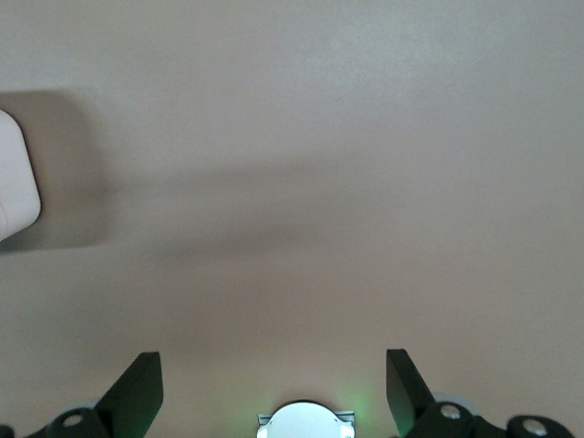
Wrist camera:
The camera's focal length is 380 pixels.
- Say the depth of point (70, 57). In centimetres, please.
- approximately 57.3 centimetres
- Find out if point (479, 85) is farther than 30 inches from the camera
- nope
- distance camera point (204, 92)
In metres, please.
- approximately 0.575 metres
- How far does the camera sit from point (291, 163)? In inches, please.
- approximately 23.5 inches
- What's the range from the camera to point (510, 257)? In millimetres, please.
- approximately 616 millimetres
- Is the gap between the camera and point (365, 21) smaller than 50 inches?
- yep
